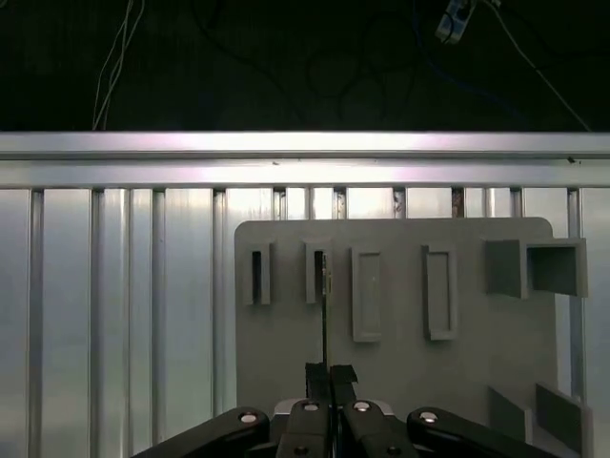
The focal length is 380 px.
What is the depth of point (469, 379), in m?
0.241
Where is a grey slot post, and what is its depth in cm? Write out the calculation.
Location: (439, 260)
Endpoints: (438, 244), (442, 339)
Span in the image = sqrt((442 - 438)^2 + (339 - 244)^2) = 95 px
Actual span ≈ 5.8 cm
Distance = focal length * actual span / span in the image = 380 * 5.8 / 95 = 23.2 cm
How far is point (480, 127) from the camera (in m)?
1.106
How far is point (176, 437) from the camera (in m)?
0.094
